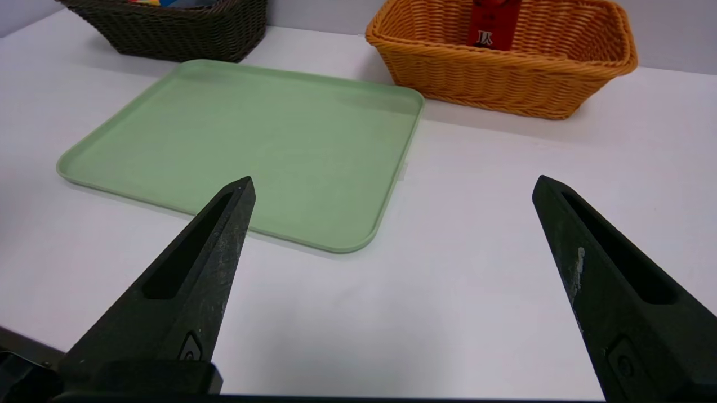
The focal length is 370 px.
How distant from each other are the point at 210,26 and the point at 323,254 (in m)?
0.374

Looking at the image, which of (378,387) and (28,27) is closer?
(378,387)

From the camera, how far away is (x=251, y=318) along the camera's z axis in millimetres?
292

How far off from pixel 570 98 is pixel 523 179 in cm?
11.5

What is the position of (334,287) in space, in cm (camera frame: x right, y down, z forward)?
(-2.0, 7.2, 30.7)

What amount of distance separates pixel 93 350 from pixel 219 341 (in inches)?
9.60

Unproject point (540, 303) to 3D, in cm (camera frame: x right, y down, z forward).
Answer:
(14.5, 8.1, 28.7)

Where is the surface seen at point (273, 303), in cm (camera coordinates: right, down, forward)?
(-7.0, 8.4, 30.0)

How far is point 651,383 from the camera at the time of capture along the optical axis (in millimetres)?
65

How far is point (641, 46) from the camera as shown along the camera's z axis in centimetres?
49.3

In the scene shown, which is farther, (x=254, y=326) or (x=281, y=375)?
(x=254, y=326)

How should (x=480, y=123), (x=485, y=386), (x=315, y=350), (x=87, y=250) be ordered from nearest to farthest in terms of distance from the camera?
(x=485, y=386)
(x=315, y=350)
(x=87, y=250)
(x=480, y=123)

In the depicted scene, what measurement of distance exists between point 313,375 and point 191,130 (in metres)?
0.342

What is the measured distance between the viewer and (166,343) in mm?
64

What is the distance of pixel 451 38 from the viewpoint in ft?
1.794

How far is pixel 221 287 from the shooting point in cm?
9.2

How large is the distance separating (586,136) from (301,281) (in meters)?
0.359

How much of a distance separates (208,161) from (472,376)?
346 millimetres

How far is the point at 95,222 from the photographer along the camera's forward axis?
371 millimetres

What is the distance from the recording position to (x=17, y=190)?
1.339 ft

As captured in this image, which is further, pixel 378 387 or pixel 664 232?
pixel 664 232

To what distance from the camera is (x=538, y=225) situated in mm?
338

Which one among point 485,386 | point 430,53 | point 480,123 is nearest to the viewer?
point 485,386
